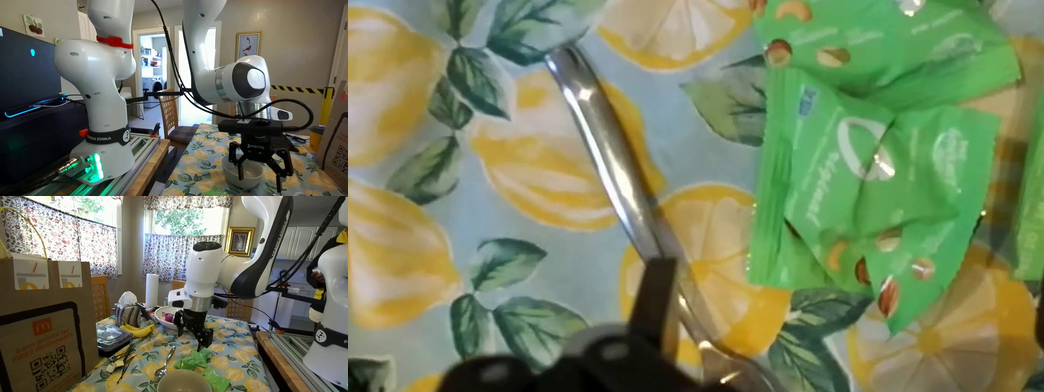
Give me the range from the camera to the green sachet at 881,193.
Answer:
~241 mm
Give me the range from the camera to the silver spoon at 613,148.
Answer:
~282 mm
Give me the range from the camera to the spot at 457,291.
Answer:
~315 mm
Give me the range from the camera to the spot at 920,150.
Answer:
~234 mm
